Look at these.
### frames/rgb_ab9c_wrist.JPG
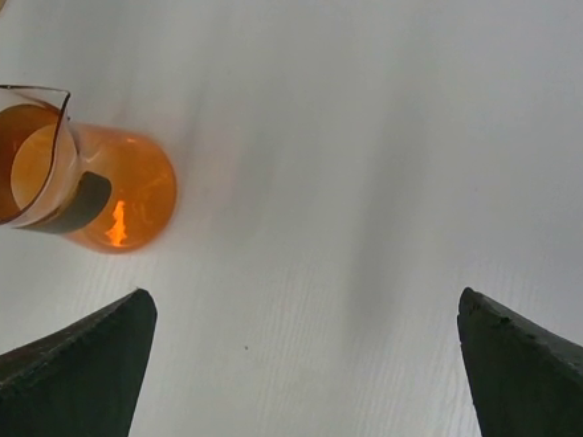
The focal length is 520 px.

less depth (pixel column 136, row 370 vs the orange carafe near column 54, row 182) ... pixel column 136, row 370
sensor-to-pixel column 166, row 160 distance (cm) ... 38
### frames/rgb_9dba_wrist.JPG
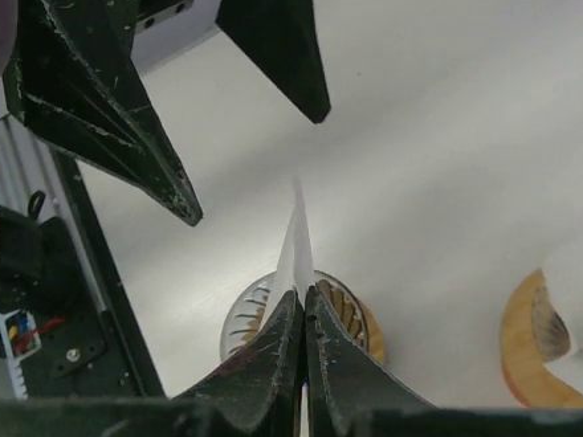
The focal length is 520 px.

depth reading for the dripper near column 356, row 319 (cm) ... 37
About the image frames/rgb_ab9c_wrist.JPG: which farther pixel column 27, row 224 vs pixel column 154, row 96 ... pixel column 154, row 96
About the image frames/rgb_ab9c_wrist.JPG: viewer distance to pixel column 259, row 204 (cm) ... 37
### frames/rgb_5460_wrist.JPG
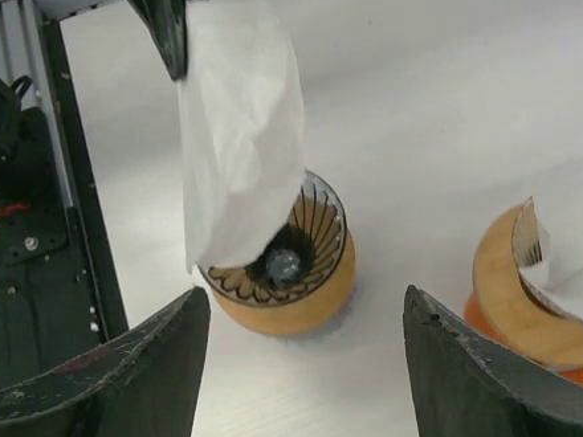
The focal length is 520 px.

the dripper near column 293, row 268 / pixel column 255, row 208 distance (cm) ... 26
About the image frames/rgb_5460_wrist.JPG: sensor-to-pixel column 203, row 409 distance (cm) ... 48
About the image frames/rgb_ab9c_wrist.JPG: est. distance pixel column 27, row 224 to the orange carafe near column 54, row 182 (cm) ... 3
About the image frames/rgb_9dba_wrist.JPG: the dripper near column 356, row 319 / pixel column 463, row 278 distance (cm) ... 19
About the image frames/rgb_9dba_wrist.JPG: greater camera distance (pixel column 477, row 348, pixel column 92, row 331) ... pixel column 92, row 331
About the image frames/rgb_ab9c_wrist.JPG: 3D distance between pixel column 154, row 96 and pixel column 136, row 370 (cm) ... 29
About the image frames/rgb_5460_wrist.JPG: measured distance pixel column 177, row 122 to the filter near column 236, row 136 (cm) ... 49
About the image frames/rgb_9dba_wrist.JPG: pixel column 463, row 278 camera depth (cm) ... 52
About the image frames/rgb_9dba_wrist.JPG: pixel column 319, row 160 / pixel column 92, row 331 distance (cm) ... 32
